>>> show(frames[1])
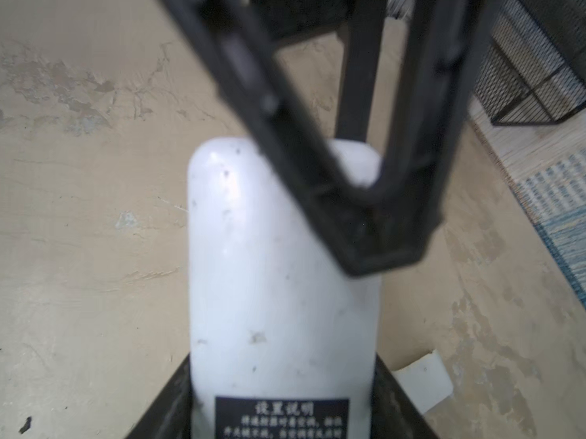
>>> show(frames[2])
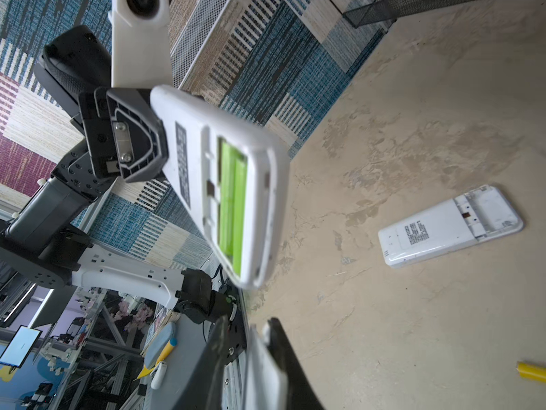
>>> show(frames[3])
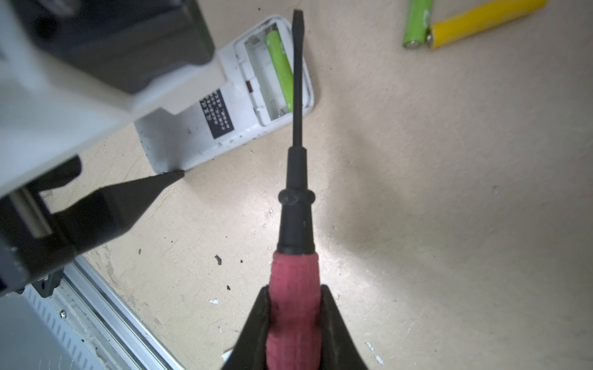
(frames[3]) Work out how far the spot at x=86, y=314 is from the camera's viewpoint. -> 24.6 cm.
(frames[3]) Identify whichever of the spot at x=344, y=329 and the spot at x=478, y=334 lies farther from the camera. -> The spot at x=478, y=334.
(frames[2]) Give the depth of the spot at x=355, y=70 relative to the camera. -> 70.4 cm.
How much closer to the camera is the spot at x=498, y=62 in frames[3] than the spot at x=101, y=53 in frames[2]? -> 10.7 cm.
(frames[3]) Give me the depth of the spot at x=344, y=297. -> 13.9 cm.
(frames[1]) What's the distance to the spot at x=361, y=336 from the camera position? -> 7.4 cm.
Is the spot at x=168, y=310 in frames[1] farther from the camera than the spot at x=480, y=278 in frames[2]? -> Nope.
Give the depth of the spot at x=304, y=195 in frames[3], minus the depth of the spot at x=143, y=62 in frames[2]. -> -8.9 cm.
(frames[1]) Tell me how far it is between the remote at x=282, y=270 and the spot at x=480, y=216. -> 40.8 cm.
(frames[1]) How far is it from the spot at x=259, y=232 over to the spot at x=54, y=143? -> 28.2 cm.
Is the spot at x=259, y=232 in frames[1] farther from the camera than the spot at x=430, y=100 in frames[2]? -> Nope.
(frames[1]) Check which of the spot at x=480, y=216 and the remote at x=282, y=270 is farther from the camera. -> The spot at x=480, y=216.
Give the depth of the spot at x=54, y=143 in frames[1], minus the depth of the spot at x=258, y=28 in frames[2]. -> -34.9 cm.
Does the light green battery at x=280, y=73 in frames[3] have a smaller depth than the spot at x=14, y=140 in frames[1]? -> Yep.
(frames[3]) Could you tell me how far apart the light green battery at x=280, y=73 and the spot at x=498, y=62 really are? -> 10.9 cm.
